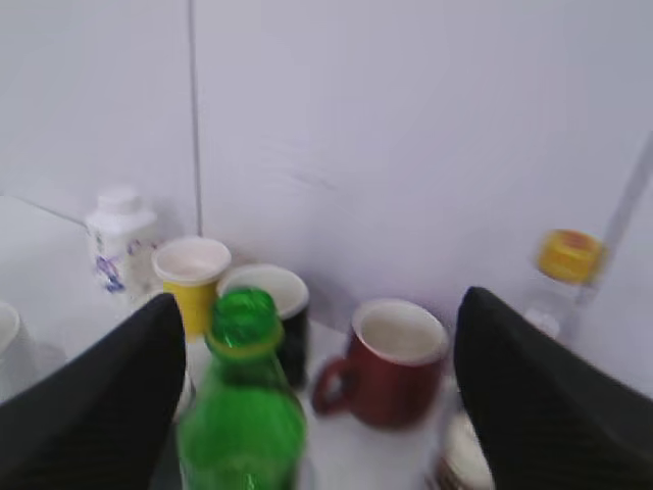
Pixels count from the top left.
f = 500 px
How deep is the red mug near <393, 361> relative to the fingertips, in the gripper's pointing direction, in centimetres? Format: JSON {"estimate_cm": 21}
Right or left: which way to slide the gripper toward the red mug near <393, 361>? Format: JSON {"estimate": "right"}
